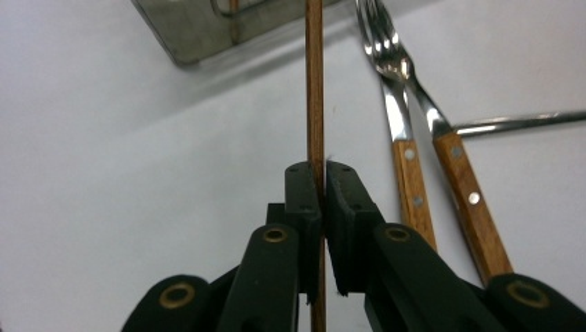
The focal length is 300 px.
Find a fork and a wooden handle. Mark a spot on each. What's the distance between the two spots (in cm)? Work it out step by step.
Fork: at (384, 51), depth ≈ 19.3 cm
Wooden handle: at (481, 233), depth ≈ 16.1 cm
Difference in the image plane ≈ 11.8 cm
Depth difference = 19.3 - 16.1 = 3.2 cm
Straight-line distance = sqrt(difference in the image plane^2 + depth difference^2) = sqrt(11.8^2 + 3.2^2) = 12.2 cm
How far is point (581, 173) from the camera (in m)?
0.186
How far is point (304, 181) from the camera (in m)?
0.086
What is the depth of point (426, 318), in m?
0.046
